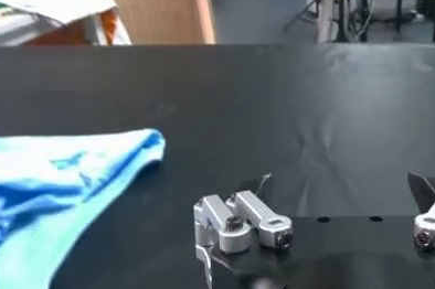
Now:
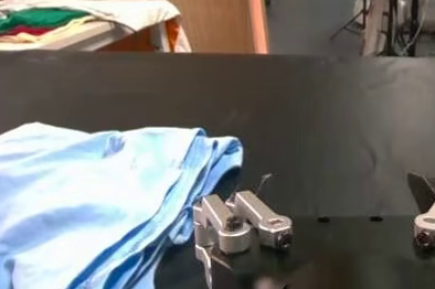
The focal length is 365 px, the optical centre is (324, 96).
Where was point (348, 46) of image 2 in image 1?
[301, 35]
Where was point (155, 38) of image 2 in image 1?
[88, 31]
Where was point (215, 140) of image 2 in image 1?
[134, 134]
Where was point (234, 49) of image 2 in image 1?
[180, 40]
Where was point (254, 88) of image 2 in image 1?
[186, 79]
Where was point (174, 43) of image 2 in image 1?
[112, 36]
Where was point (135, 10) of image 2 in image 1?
[61, 1]
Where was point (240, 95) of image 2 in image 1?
[170, 86]
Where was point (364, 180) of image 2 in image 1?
[290, 165]
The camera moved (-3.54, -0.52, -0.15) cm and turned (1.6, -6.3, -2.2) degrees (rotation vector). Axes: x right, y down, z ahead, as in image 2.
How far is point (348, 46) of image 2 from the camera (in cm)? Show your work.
In image 1: (301, 35)
Lens distortion: small
With the camera's turn undone = (301, 35) rotated by (-1.6, 6.3, 2.2) degrees = (343, 45)
Shift in x = 343 − 348 = -5 px, too small to triangulate
Estimated depth ≈ 329.7 cm
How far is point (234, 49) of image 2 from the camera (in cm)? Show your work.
In image 1: (180, 40)
Lens distortion: small
With the camera's turn undone = (180, 40) rotated by (-1.6, 6.3, 2.2) degrees = (227, 48)
Shift in x = 227 − 234 = -7 px, too small to triangulate
Estimated depth ≈ 212.7 cm
